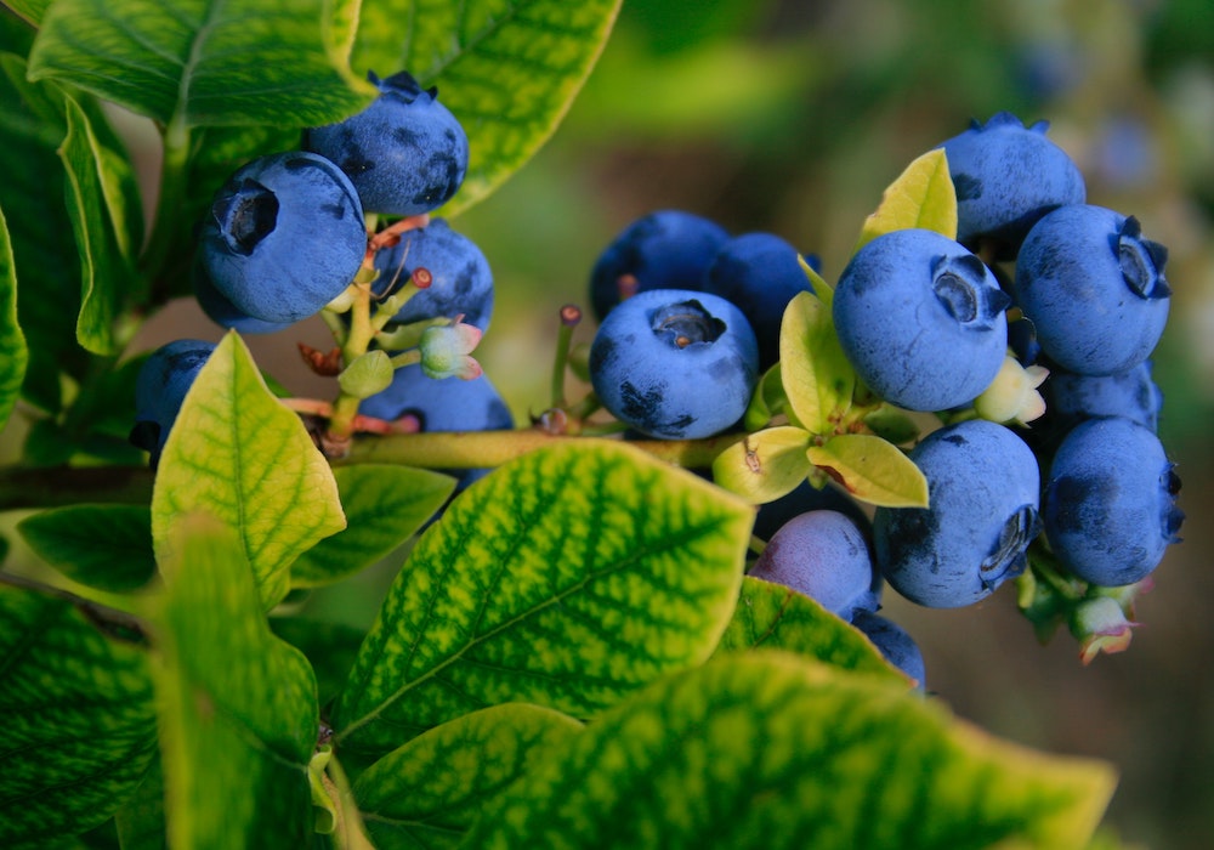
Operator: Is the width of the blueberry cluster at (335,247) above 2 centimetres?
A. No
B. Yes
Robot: B
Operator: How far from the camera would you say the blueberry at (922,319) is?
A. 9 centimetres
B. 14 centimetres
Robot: B
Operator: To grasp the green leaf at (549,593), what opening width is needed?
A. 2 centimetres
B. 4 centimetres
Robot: A
